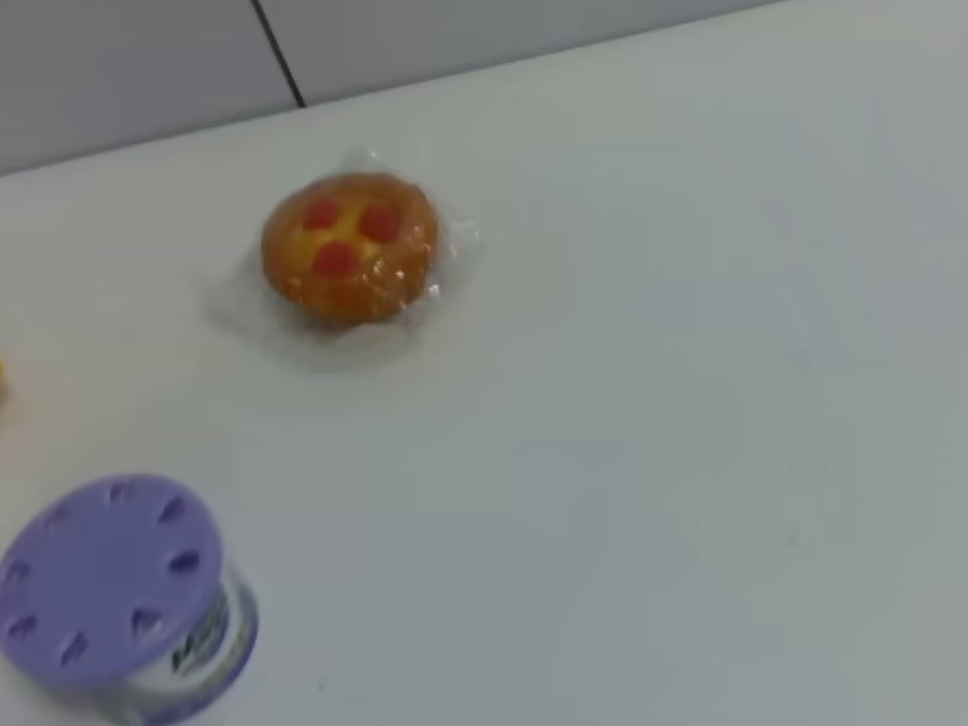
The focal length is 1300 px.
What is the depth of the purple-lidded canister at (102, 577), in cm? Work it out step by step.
Real span ≈ 8.8 cm
Endpoints: (61, 498), (178, 720)
Span in pixels = √((178 - 61)² + (720 - 498)²) = 251 px
Distance from the camera = focal length · real span / span in pixels = 1300 · 8.8 / 251 = 45.6 cm
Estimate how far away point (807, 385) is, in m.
0.523
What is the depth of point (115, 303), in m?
0.603
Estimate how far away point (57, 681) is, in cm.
42.3
